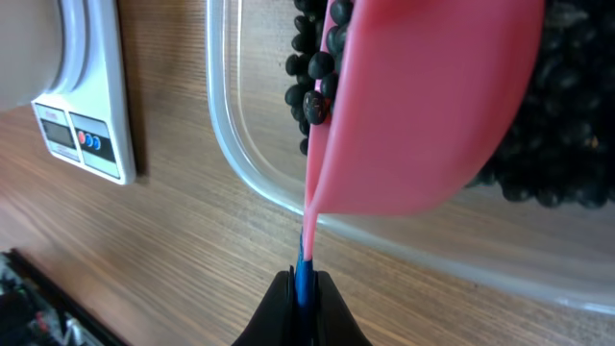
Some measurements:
The camera is separated from the spot at <456, 281> by 0.163 m.
The spot at <52, 65> and the spot at <456, 281> are 0.309 m apart.
Seen from the camera, the spot at <320, 258> lies at a depth of 0.207 m.
As for the spot at <52, 65> and the spot at <169, 244>, the farther away is the spot at <169, 244>.
Measured from the camera, the spot at <182, 199> is 0.271 m away.
The actual distance between the spot at <320, 313> and the spot at <320, 258> is close to 0.142 m.
The camera's distance to the spot at <135, 39> comes out to 0.250 m.
The camera sees the spot at <320, 313> at a depth of 0.068 m.
